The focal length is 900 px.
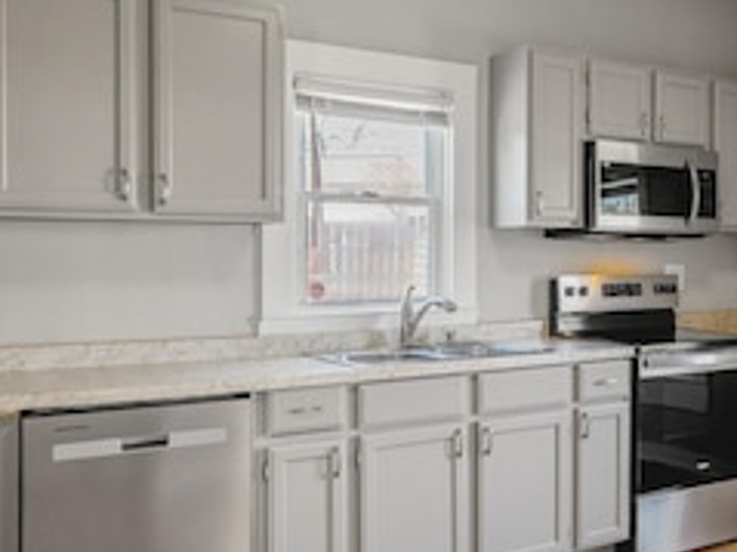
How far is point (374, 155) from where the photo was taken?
3.90 metres

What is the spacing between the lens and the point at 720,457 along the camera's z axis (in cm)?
384

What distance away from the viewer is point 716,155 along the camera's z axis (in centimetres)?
425

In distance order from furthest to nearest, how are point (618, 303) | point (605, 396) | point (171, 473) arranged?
point (618, 303), point (605, 396), point (171, 473)

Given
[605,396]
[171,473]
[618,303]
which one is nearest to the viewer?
[171,473]

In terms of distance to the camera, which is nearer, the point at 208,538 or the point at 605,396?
the point at 208,538

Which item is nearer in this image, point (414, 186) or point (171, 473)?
point (171, 473)

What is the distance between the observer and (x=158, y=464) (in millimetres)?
2768

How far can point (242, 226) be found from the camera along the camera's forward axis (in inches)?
142

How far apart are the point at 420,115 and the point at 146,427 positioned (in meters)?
1.87

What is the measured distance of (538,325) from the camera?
418 cm

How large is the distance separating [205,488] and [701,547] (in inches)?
88.2

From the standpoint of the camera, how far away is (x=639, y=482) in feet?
11.9

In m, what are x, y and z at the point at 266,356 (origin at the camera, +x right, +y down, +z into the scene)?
(-0.36, 0.31, 3.60)

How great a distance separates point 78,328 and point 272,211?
767 mm

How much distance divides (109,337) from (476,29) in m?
2.04

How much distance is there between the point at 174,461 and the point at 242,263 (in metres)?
1.00

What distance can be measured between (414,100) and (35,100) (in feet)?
5.00

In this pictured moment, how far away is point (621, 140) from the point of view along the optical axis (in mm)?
3990

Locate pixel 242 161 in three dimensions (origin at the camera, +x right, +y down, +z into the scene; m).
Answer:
(-0.41, -0.39, 3.29)

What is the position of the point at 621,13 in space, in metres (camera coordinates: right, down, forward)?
(1.29, -1.32, 4.44)

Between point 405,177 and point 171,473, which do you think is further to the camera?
point 405,177

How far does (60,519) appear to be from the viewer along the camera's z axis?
2671mm
